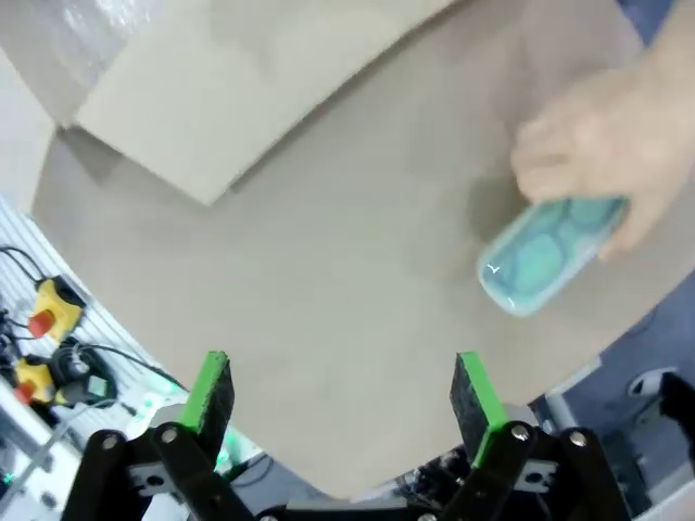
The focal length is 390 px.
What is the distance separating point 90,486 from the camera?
6.7 cm

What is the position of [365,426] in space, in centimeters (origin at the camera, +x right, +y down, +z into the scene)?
(1.9, 17.8, 41.8)

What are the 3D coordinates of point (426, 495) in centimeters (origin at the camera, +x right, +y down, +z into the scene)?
(36.8, 107.2, 161.0)

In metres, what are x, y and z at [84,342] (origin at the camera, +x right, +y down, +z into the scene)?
(-0.478, 0.135, 0.590)

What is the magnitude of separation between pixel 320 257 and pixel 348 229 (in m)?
0.036

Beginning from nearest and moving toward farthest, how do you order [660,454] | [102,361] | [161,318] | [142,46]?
1. [142,46]
2. [161,318]
3. [102,361]
4. [660,454]

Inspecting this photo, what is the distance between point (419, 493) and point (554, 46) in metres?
1.841

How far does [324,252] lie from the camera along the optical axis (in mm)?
342

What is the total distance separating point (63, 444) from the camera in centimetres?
66.9

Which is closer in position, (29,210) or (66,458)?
(29,210)

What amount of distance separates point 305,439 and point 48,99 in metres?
0.431

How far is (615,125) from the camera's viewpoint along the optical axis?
0.171 m

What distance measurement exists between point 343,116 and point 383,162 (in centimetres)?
4.9

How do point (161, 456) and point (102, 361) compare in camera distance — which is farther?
point (102, 361)

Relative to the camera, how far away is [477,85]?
0.277m

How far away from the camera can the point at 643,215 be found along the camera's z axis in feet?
0.641

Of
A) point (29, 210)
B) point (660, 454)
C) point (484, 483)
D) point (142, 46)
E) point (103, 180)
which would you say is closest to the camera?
point (484, 483)

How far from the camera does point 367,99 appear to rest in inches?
11.41

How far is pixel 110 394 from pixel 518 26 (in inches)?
30.93

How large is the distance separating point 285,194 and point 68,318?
469 mm

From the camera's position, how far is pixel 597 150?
0.182m

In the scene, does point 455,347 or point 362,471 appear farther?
point 362,471

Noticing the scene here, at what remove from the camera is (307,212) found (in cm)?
33.0
